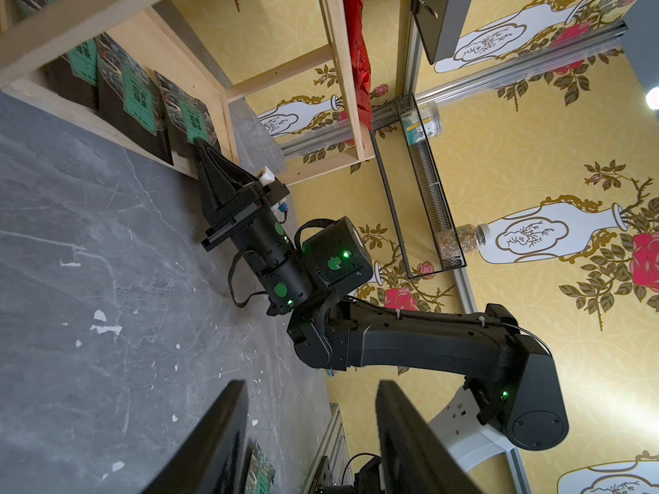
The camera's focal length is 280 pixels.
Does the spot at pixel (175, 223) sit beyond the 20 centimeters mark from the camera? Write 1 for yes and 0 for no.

1

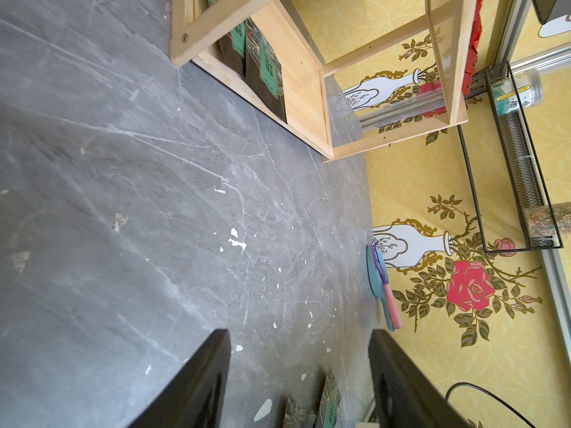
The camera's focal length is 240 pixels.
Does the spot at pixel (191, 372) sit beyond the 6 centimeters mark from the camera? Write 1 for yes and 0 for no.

1

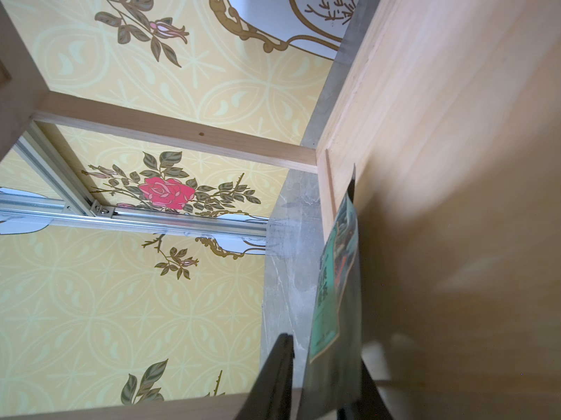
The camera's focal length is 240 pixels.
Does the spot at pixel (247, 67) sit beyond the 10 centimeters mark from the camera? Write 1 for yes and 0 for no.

1

